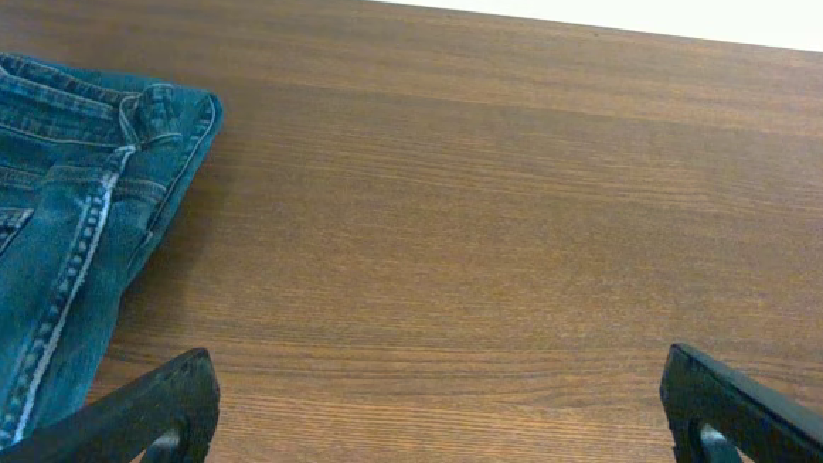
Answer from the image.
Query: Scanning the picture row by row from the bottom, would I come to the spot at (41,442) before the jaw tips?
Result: yes
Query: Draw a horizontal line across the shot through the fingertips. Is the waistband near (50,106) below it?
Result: no
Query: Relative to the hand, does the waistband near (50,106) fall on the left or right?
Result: left
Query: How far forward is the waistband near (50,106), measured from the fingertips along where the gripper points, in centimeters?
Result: 26.2
